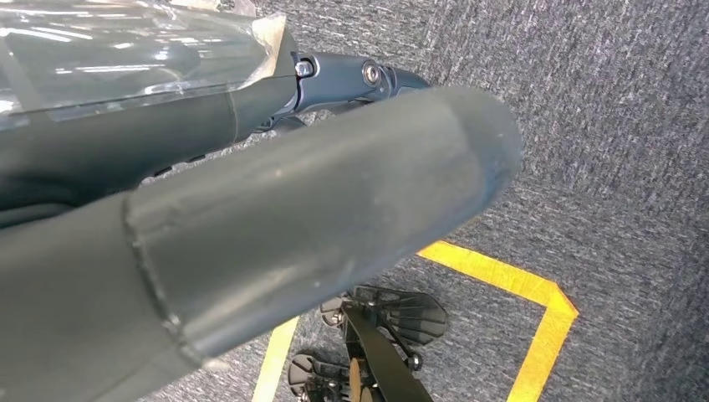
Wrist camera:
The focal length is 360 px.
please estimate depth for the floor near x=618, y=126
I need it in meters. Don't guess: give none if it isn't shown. 0.617
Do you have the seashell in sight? no
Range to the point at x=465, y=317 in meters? 0.699
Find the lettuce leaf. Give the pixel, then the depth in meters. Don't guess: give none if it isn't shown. none
